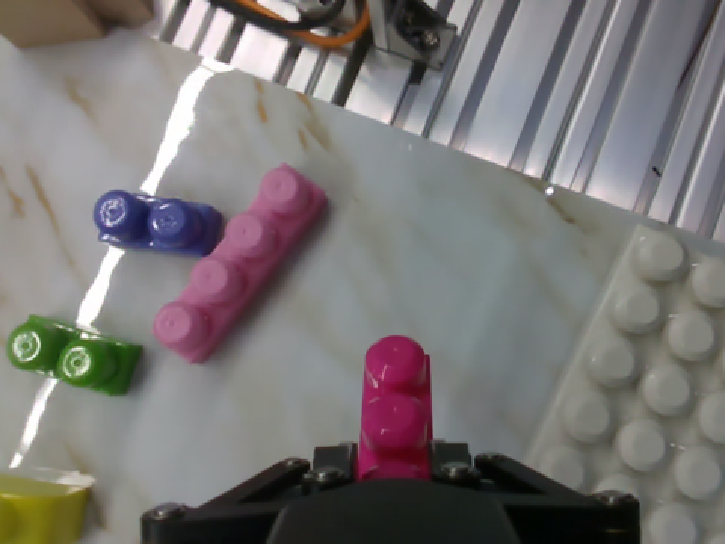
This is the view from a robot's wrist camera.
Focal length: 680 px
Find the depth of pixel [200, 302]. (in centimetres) Pixel [200, 302] sits about 39.3 centimetres away.
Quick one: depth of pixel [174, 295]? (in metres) 0.424 metres, roughly.
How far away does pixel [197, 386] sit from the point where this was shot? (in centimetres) It's 41.4 centimetres away.
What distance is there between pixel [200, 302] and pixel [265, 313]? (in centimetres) About 4.1 centimetres.
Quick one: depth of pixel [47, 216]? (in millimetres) Looks like 438 millimetres.
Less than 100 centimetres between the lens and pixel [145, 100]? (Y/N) Y
